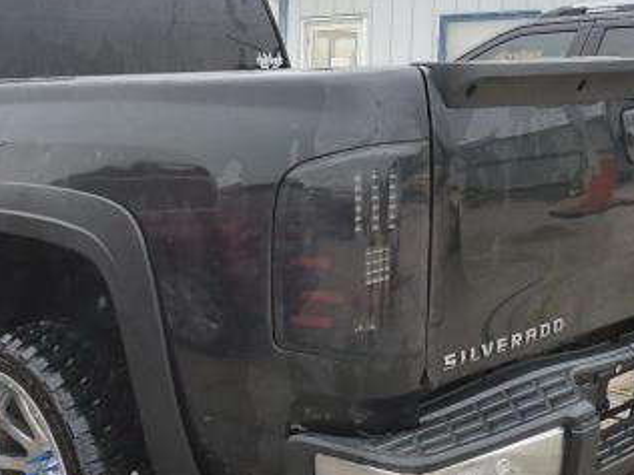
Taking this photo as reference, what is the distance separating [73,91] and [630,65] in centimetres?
129

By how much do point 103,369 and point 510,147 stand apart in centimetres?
112

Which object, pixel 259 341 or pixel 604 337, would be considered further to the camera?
pixel 604 337

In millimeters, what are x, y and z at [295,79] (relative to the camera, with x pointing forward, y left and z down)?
(1988, 42, -306)

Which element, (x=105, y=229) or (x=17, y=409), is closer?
(x=105, y=229)

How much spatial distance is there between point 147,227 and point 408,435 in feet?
2.31

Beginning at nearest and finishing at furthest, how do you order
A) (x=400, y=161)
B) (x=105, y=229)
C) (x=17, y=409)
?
1. (x=400, y=161)
2. (x=105, y=229)
3. (x=17, y=409)

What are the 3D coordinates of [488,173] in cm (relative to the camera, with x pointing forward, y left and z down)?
(206, -33, -13)

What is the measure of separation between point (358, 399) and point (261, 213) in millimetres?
405

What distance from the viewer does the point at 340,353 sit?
76.8 inches

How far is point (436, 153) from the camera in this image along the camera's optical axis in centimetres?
195

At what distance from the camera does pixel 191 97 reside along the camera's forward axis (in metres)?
2.16

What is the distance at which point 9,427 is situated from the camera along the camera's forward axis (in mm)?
2715

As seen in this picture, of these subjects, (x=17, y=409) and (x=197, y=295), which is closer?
(x=197, y=295)

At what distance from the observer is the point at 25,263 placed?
2840mm

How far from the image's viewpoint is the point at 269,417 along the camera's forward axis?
2059 mm

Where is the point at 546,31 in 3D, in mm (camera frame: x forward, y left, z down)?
(5750, -1236, -1121)

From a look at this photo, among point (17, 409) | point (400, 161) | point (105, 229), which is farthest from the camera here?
point (17, 409)

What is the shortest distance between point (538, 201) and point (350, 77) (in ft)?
1.73

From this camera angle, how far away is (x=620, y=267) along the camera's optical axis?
250 centimetres

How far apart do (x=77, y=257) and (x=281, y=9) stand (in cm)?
1001

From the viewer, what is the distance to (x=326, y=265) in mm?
1936

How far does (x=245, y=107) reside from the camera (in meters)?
2.05
